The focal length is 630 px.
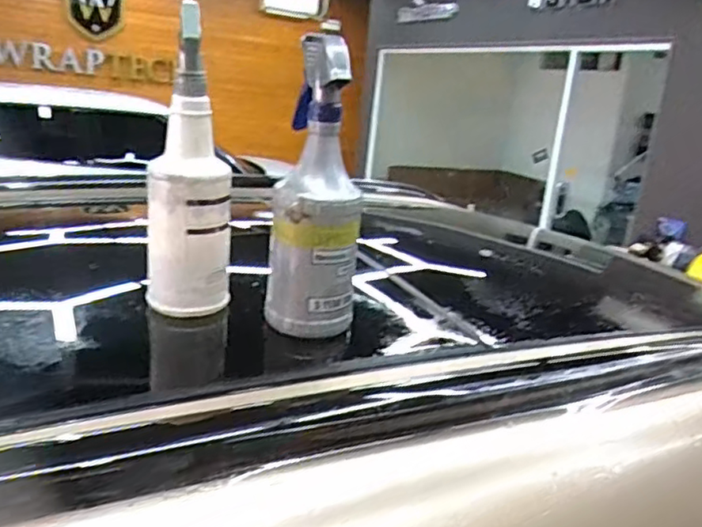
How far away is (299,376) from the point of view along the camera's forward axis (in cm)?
64.1

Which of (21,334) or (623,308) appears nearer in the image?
(21,334)

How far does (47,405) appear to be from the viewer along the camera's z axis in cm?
53.7

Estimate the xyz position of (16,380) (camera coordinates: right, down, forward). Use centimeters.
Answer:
(-28.9, 10.1, 54.9)

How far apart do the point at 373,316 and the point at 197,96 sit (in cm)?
32.7

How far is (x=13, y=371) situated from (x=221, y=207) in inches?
9.63

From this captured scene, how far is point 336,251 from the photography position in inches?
24.59

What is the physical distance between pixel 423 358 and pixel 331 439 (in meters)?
0.167

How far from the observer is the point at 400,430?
550mm

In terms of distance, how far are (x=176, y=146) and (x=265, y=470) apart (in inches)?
12.88

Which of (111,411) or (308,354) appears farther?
(308,354)

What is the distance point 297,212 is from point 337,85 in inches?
4.99

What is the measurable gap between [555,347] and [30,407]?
527 mm

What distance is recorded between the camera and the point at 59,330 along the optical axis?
0.624 m

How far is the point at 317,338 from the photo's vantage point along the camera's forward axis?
0.661 meters

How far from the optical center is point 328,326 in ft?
2.169

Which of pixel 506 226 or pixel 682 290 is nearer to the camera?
pixel 682 290

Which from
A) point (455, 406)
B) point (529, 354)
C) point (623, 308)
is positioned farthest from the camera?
point (623, 308)

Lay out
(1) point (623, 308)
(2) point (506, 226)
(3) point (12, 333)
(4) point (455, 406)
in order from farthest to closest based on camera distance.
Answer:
(2) point (506, 226)
(1) point (623, 308)
(3) point (12, 333)
(4) point (455, 406)

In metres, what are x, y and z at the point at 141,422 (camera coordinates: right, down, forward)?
(-0.187, 0.142, 0.567)

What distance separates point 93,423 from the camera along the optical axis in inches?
21.40

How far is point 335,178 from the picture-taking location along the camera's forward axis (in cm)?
63.2

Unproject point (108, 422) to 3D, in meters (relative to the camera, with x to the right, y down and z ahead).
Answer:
(-0.211, 0.137, 0.551)
